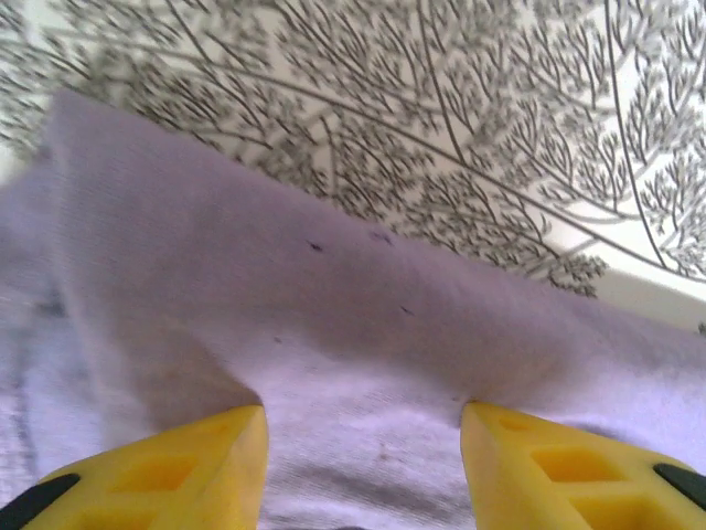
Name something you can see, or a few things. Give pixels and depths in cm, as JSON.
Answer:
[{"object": "fern-patterned tabletop", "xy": [496, 110], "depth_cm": 8.2}, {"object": "lavender t-shirt", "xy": [332, 332], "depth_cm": 8.7}]

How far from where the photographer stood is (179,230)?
0.260 ft

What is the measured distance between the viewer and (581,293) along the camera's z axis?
9.6cm

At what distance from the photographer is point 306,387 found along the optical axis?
0.297ft

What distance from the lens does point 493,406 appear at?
0.087 m

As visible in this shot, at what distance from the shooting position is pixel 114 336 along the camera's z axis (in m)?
0.084

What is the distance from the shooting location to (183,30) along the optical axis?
74 mm

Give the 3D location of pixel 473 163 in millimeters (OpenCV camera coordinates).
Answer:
(23, -20, 85)

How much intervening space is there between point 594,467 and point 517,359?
0.99 inches

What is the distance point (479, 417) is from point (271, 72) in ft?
0.247

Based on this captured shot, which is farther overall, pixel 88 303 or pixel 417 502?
pixel 417 502

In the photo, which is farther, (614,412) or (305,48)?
(614,412)

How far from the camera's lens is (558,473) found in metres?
0.072

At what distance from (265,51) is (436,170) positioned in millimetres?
38

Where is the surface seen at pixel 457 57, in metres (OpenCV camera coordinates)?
(0.018, -0.038, 0.079)

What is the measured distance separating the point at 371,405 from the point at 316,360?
0.053 feet

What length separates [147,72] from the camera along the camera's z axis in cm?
7.5
